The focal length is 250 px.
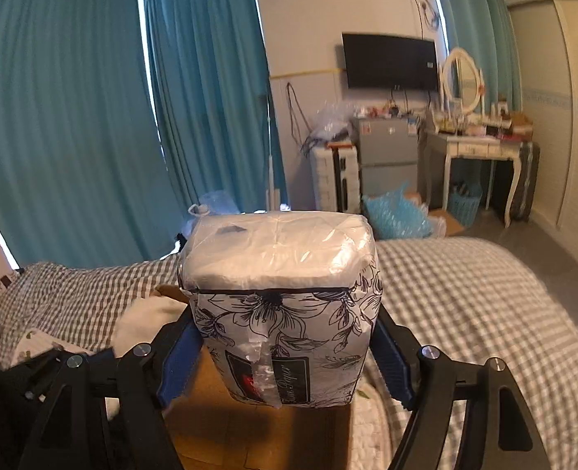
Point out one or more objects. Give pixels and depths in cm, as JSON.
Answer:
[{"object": "small fridge", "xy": [386, 154], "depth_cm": 143.8}, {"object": "glove", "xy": [143, 319], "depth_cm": 15.3}, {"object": "tissue pack", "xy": [283, 298], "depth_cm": 8.8}, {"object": "grey checked cover", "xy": [472, 310], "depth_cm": 27.6}, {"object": "dressing table", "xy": [477, 150], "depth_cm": 128.3}]

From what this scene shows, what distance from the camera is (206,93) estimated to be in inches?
66.43

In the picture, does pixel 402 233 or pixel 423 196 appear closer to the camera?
pixel 402 233

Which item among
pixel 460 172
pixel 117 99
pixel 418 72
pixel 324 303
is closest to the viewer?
pixel 324 303

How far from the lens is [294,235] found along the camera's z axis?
0.10 meters

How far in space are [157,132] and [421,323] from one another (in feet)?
6.91

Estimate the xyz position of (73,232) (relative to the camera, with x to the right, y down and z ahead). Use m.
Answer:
(-1.081, -0.007, 0.936)

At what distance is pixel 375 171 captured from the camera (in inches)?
58.76

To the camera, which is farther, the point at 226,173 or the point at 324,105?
the point at 226,173

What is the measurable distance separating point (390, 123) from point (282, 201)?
106.2cm

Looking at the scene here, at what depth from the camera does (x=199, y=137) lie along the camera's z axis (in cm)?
185.9

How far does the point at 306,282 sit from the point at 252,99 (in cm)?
198.2

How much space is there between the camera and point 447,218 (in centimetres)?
132.0

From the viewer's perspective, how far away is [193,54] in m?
1.53

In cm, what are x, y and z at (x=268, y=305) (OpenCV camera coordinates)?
(-0.7, 2.5, 9.0)

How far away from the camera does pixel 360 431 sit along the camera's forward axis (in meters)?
0.20

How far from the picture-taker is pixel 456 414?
172 mm

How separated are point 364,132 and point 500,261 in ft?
4.01
